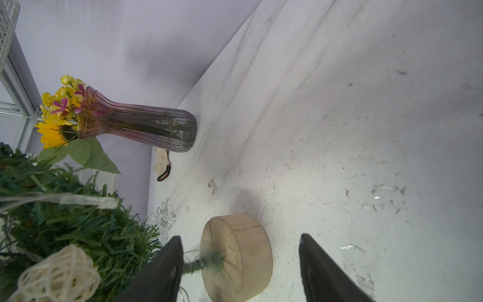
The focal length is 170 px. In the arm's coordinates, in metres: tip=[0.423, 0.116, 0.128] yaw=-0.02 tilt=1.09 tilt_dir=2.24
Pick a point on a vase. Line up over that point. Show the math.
Vase: at (163, 128)
Where the gripper would land: (329, 227)
Gap right in the picture ≈ -0.302 m
Gap up in the picture ≈ 0.168 m
Picture right, in the arm's axes = (cos(yaw), sin(yaw)) = (cos(-0.02), sin(-0.02)) = (1.000, -0.020)
Picture up, in the arm's axes = (-sin(yaw), cos(yaw)) = (0.020, 1.000)
Move = gap right × picture right + gap up × picture up = -0.302 × (1.000, -0.020) + 0.168 × (0.020, 1.000) = (-0.299, 0.174) m
Goal = tip + move = (0.423, 0.116) + (-0.299, 0.174) = (0.124, 0.290) m
Length of the move = √((-0.299)² + 0.174²) = 0.346 m
Lined up before the move (within 0.02 m)? 0.346 ≥ 0.02, so no
